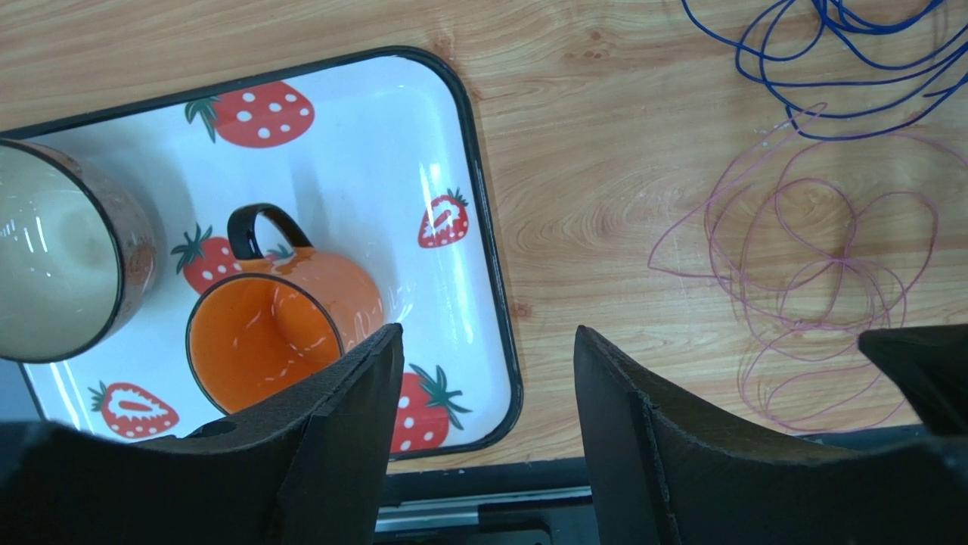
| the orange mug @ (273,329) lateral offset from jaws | Left: 147 mm |
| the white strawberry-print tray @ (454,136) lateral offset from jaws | Left: 23 mm |
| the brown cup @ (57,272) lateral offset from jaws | Left: 292 mm |
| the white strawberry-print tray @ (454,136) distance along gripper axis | 181 mm |
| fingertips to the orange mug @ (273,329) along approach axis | 102 mm |
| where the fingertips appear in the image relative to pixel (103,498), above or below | Above |
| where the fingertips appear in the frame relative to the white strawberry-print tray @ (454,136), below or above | Below |
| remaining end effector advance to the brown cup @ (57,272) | 127 mm |
